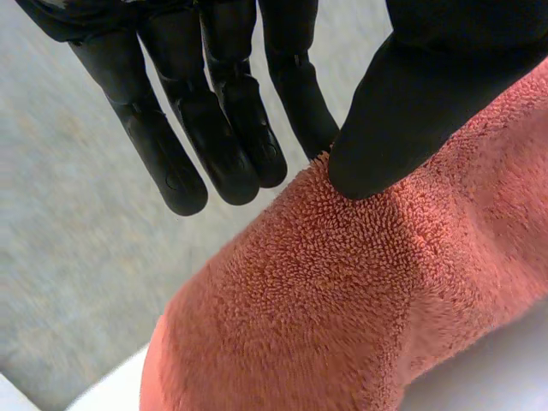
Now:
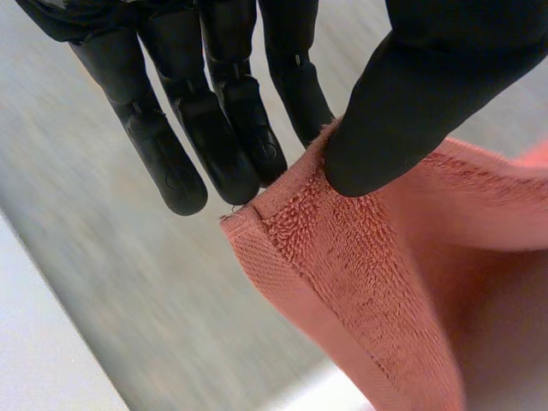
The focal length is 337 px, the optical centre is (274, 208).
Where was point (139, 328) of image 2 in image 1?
[4, 299]
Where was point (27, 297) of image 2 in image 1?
out of view
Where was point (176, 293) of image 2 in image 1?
[44, 266]
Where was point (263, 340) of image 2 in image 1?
[127, 300]
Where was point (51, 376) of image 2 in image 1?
out of view
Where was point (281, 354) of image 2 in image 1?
[143, 310]
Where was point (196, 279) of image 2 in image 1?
[64, 254]
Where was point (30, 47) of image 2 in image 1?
out of view
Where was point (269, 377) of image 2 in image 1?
[133, 328]
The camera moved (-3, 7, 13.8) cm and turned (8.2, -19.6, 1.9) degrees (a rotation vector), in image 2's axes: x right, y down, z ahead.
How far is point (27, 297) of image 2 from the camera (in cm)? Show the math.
Same point in image 1: out of view, so can't triangulate
Depth by eye ≈ 45.3 cm
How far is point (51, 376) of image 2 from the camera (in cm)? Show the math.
Same point in image 1: out of view, so can't triangulate
Depth by eye ≈ 41.2 cm
